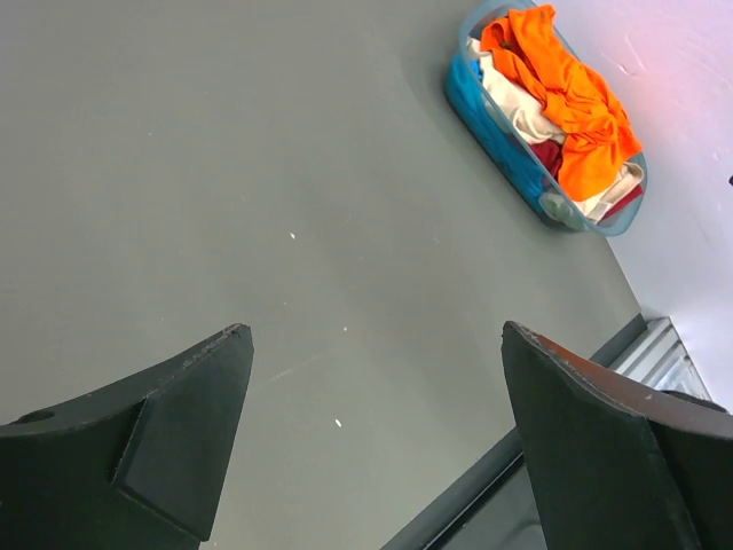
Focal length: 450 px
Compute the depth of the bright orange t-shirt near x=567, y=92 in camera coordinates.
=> I'd estimate 59.3 centimetres.
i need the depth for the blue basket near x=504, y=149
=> Somewhere near 59.8 centimetres.
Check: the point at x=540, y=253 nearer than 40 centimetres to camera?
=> No
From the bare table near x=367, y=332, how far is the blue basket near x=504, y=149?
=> Looks like 32.2 centimetres.
